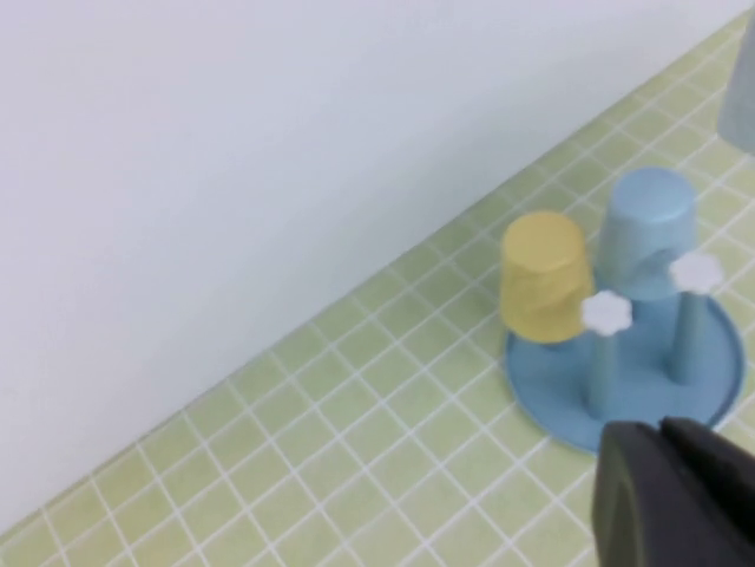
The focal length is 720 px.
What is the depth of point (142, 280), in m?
0.51
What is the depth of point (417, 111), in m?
0.57
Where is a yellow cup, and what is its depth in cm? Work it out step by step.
Position in the image: (546, 282)
Opposite edges: (546, 343), (549, 212)
Size in the image = √((549 - 546)² + (343 - 212)²) = 131 px
Real size ≈ 9.8 cm
Depth = focal length · real size / size in the image = 720 · 9.8 / 131 = 53.9 cm
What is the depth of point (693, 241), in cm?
49.7
